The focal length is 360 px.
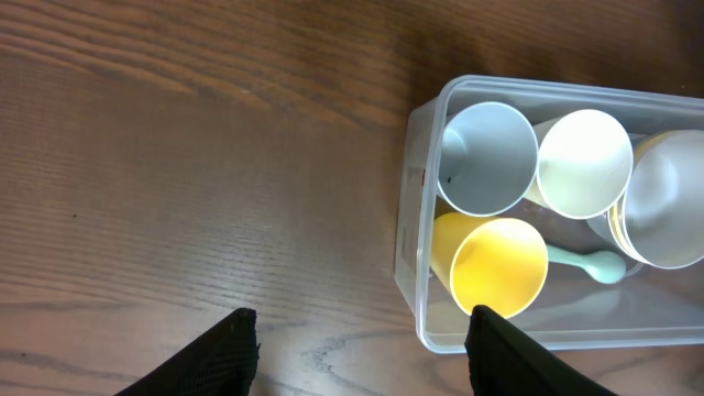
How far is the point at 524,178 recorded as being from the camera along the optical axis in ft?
0.819

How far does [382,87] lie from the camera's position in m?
0.310

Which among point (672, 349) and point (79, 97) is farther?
point (672, 349)

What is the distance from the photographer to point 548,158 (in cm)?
25.6

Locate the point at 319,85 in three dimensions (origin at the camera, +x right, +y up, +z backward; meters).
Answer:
(-0.030, 0.095, -0.300)

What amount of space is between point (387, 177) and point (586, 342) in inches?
7.95

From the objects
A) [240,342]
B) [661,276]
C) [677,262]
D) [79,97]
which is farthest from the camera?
[661,276]

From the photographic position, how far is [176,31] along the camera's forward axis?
0.275 m

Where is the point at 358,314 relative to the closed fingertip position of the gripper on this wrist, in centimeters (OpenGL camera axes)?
(0.3, -7.5, -24.1)

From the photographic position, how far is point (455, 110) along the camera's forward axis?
0.244 metres

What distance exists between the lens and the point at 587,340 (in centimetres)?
27.1

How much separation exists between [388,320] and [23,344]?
306mm

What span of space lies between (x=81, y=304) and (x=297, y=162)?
21.2 centimetres

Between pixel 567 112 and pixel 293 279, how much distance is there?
0.259m

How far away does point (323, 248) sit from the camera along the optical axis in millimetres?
321

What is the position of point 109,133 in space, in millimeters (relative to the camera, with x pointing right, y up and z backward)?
(-193, 50, -277)

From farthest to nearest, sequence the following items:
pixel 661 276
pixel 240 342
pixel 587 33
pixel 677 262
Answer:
pixel 661 276 → pixel 587 33 → pixel 677 262 → pixel 240 342

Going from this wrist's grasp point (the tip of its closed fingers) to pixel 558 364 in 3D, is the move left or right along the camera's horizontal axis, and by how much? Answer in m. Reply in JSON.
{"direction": "right", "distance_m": 0.037}

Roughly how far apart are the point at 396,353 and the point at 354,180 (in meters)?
0.175

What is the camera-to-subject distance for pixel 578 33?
335 mm

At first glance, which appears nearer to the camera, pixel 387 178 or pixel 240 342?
pixel 240 342

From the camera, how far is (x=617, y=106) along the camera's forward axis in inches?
9.86

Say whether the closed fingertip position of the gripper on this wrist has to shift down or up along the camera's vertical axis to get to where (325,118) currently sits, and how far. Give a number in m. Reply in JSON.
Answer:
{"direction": "up", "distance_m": 0.102}

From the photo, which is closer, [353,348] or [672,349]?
[353,348]

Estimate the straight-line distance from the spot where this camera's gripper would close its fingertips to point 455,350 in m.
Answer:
0.180

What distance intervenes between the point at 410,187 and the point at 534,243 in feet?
0.324

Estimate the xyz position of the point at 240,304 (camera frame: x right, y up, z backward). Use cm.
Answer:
(-10.2, -9.4, -31.5)
